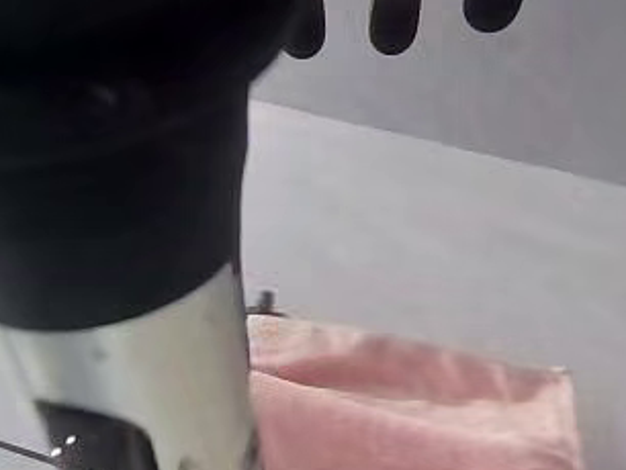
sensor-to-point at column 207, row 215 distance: 124 millimetres
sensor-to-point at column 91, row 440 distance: 147 millimetres
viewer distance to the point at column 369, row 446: 589 millimetres
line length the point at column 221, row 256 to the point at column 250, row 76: 58 millimetres
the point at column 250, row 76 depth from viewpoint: 82 millimetres
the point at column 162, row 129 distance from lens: 78 millimetres
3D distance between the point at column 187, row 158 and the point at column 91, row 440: 85 millimetres
